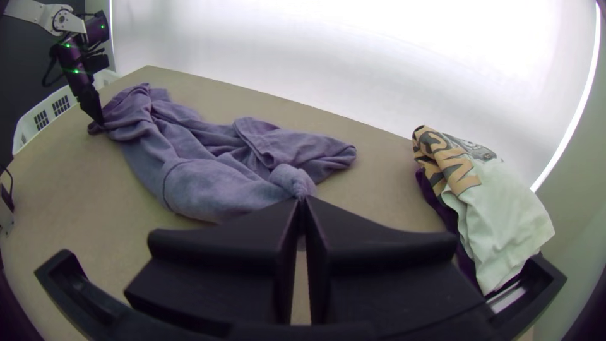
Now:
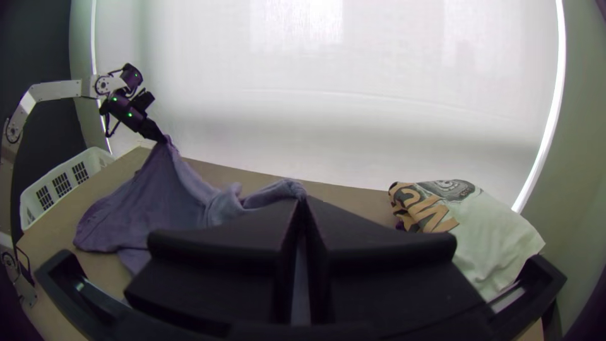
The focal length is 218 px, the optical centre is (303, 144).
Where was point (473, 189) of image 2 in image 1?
[495, 156]
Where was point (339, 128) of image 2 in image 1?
[368, 63]
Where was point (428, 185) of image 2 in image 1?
[454, 138]
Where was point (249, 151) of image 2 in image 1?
[267, 75]
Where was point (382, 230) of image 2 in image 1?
on the gripper
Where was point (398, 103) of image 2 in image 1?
[432, 52]
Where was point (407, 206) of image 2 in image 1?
[433, 151]
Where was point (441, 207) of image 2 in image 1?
[467, 161]
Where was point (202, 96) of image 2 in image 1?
[226, 14]
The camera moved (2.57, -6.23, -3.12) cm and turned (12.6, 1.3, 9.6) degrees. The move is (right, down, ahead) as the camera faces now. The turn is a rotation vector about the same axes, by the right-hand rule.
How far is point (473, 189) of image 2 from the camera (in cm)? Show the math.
Same point in image 1: (495, 156)
Lens distortion: too large to triangulate
Depth: about 31.8 cm
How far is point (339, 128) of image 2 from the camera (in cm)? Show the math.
Same point in image 1: (368, 63)
Lens distortion: too large to triangulate
Depth: about 52.1 cm
